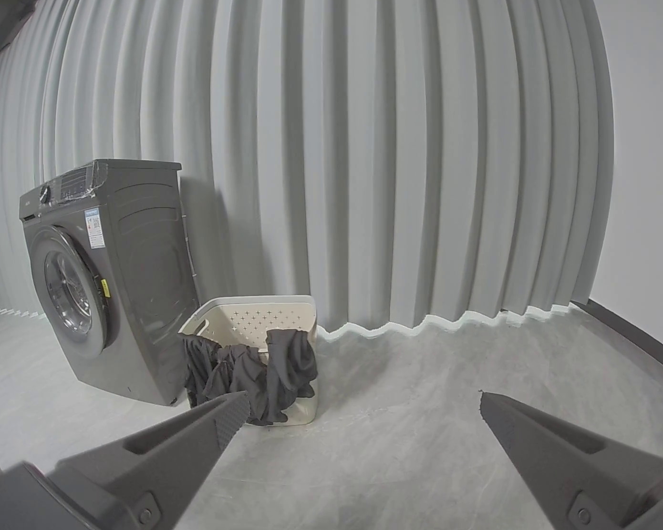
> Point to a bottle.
no bottle visible
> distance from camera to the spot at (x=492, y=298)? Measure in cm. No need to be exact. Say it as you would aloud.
one hundred thirteen centimetres
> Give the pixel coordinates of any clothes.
(x=250, y=373)
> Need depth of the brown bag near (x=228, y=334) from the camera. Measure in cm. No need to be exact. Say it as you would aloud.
brown bag not found
